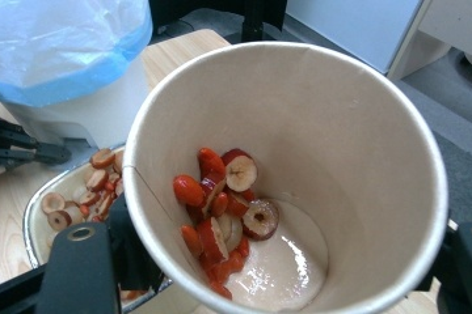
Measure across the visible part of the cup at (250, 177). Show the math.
Real span: about 7.8 cm
Edge pixels: (123, 177), (446, 177)
Apparent span = 446 - 123 = 323 px
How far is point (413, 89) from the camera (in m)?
1.500
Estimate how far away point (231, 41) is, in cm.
171.7
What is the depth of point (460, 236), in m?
0.063
